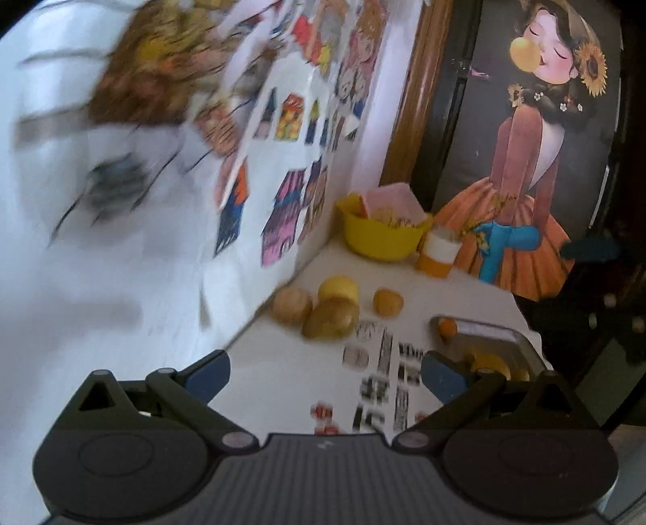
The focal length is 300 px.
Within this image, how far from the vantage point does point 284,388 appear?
0.283 metres

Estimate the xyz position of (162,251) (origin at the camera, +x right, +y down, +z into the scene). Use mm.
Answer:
(-103, -18, 170)

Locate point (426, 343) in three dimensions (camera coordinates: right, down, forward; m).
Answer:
(0.147, 0.093, 0.409)

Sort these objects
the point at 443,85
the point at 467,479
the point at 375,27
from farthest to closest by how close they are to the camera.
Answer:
the point at 443,85
the point at 375,27
the point at 467,479

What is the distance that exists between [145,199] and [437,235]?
1.869ft

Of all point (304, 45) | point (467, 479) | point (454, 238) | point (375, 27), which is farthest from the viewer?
point (454, 238)

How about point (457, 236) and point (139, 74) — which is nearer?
point (139, 74)

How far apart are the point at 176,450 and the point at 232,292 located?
22.4cm

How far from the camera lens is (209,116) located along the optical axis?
0.161 m

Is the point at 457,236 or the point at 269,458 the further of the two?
the point at 457,236

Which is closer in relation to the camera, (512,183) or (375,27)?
(375,27)

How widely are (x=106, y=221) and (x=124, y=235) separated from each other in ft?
0.055

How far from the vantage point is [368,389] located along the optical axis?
30.8cm

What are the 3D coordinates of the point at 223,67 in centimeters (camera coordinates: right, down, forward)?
(-6.5, -13.6, 14.9)

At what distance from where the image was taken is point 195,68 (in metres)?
0.127

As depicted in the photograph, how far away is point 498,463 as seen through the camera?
0.044 m

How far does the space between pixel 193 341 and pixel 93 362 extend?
4.51 inches

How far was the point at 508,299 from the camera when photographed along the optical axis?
25.13 inches

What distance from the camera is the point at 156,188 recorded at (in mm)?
145

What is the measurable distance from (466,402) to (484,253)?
3.237 feet

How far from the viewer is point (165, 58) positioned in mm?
104

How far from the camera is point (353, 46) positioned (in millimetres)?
362

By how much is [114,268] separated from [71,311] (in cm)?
3.5
